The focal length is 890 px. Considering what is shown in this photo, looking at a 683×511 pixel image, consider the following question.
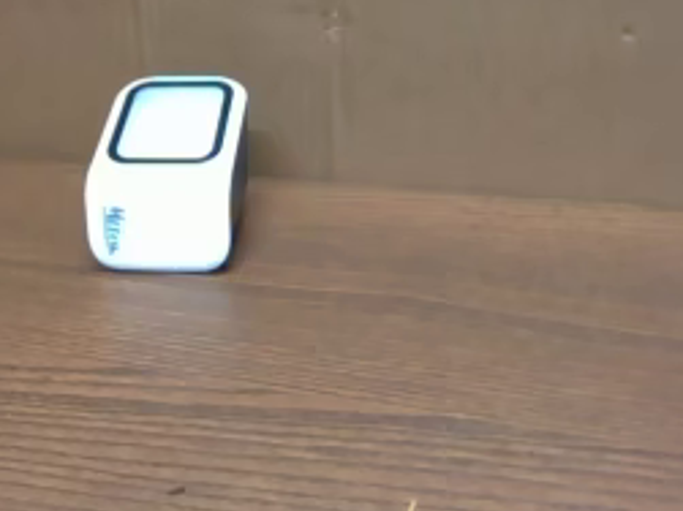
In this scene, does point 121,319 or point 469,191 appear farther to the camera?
point 469,191

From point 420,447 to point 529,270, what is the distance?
0.177 meters

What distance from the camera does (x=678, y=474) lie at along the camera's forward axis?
0.382m

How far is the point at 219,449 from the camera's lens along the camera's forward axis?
0.393 m

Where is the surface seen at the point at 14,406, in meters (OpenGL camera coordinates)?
(-0.159, -0.073, -0.420)

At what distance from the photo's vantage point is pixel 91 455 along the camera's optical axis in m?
0.389

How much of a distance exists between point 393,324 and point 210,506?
0.526 ft

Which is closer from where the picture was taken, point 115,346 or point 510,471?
point 510,471

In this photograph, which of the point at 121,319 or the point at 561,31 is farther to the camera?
the point at 561,31

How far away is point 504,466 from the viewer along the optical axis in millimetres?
386

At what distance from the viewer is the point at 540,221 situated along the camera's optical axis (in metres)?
0.598

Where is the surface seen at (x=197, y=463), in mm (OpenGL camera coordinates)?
(-64, -90, -386)

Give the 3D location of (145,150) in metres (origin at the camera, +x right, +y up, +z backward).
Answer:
(-0.122, 0.065, -0.535)

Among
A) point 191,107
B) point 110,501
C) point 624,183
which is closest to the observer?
point 110,501

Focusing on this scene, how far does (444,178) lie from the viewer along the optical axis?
0.648m

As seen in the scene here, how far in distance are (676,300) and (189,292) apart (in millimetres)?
274

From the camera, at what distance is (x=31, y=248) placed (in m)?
0.569

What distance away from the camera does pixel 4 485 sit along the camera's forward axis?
14.66 inches

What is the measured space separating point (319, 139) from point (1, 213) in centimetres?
23.9

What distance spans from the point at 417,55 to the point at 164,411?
318 millimetres

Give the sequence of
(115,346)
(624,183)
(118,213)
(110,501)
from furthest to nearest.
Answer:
(624,183), (118,213), (115,346), (110,501)

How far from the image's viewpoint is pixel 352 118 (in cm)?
64.4

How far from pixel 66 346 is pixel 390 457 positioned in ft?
0.618
